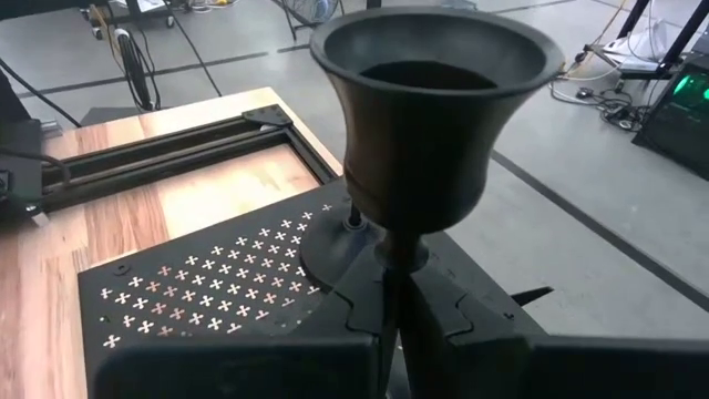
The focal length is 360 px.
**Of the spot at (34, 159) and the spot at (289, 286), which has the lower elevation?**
The spot at (34, 159).

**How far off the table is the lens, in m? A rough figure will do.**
0.33 m.

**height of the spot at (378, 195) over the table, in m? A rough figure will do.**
0.28 m.

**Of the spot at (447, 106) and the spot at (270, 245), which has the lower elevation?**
The spot at (270, 245).

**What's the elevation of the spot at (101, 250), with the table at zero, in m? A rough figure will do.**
0.00 m.

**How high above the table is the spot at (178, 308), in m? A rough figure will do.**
0.14 m.

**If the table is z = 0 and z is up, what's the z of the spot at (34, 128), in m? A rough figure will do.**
0.02 m.

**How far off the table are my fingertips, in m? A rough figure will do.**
0.24 m.

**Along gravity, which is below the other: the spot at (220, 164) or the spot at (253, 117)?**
The spot at (220, 164).

